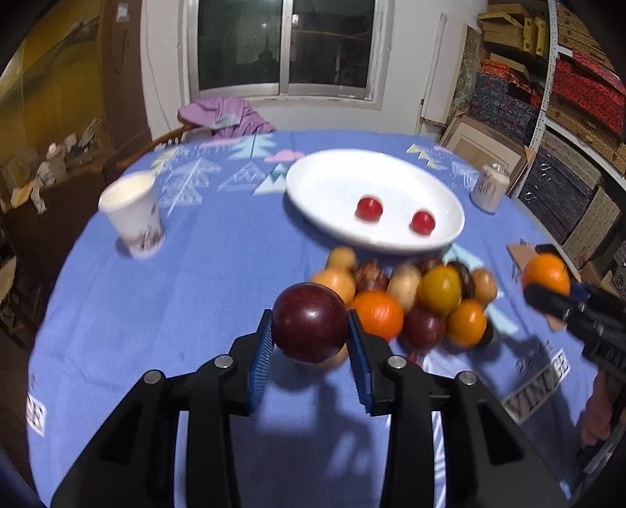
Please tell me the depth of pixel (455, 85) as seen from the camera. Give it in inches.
41.5 in
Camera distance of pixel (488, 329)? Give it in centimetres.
17.5 cm
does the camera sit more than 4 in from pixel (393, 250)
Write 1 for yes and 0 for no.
1
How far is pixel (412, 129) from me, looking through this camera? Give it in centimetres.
133.4 cm
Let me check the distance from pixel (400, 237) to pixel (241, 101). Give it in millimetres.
981 mm
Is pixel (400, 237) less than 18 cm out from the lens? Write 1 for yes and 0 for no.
0
